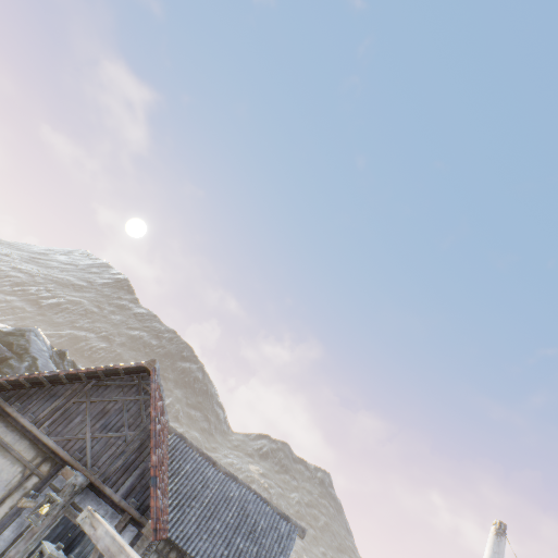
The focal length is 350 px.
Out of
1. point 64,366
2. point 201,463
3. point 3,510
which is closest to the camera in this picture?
point 3,510

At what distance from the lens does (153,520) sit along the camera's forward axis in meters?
8.19

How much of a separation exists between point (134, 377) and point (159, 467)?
262 cm

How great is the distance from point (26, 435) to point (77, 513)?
8.05 ft

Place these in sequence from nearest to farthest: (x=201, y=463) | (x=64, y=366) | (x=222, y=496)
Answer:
(x=222, y=496)
(x=201, y=463)
(x=64, y=366)

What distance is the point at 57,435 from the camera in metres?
9.43

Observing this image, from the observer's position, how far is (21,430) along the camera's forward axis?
9.54 m

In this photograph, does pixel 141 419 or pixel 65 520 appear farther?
pixel 65 520

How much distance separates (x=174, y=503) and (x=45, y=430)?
257 inches

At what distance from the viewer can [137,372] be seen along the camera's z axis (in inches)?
416

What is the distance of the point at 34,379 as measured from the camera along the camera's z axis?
9.65 meters

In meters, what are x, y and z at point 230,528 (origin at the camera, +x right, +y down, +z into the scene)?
(-1.86, 9.82, 13.58)

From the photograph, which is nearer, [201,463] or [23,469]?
[23,469]

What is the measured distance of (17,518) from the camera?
8537 millimetres

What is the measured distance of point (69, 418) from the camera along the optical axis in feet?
31.8

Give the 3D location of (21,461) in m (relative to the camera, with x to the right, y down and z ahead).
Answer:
(-6.44, 4.64, 9.16)

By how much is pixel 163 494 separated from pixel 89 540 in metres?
3.32

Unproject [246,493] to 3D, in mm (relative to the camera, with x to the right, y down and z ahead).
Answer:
(-1383, 9574, 15361)

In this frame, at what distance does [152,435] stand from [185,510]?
640cm

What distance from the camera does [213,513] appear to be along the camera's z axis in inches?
545

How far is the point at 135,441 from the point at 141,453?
374 millimetres

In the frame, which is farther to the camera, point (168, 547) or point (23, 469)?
point (168, 547)

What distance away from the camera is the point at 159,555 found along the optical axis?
496 inches
